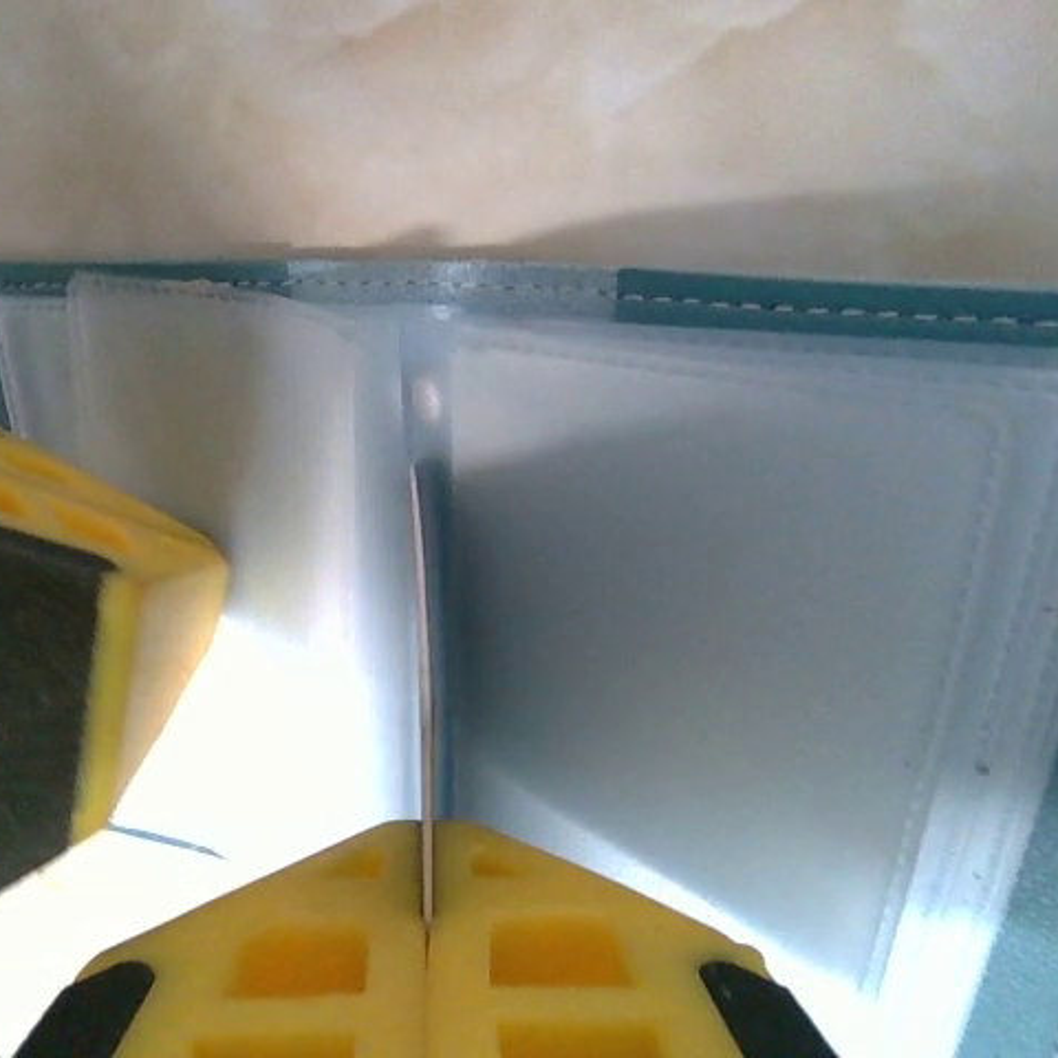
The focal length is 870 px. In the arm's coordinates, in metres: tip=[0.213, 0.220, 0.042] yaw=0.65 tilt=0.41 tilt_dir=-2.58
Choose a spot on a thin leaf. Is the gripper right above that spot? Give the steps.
Thin leaf: at (424, 662)
Where the gripper would land: (522, 705)
Error right in the image ≈ -0.013 m
Error up in the image ≈ 0.006 m
Image right, in the arm's axes = (cos(yaw), sin(yaw)) = (cos(0.65), sin(0.65)) = (0.796, 0.605)
Image up, in the arm's axes = (-sin(yaw), cos(yaw)) = (-0.605, 0.796)
Move = error right · image right + error up · image up = -0.013 · (0.796, 0.605) + 0.006 · (-0.605, 0.796) = (-0.014, -0.003) m
New position = tip + move = (0.213, 0.220) + (-0.014, -0.003) = (0.199, 0.217) m
Distance to move = √((-0.014)² + (-0.003)²) = 0.014 m
Lined up (within 0.02 m)? 0.014 < 0.02, so yes
